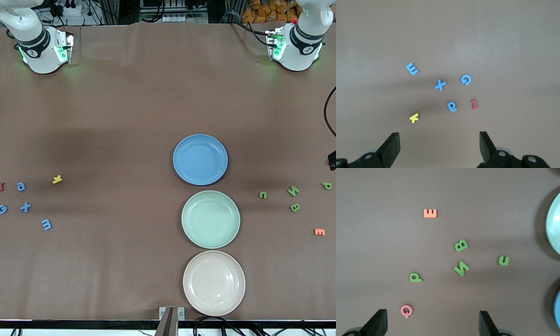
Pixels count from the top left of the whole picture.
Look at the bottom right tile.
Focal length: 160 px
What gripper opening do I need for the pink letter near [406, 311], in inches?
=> 1.4 in
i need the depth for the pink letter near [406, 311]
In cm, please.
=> 43.9 cm
